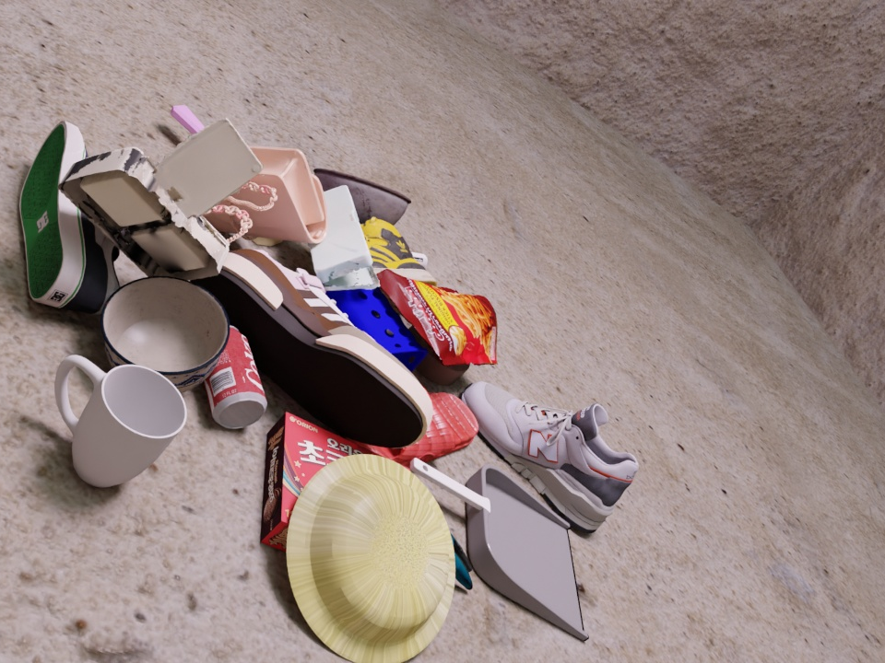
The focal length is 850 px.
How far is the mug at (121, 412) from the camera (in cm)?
67.4
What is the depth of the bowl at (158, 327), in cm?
78.6
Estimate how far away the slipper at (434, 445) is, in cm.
96.9
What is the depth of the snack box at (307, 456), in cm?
81.2
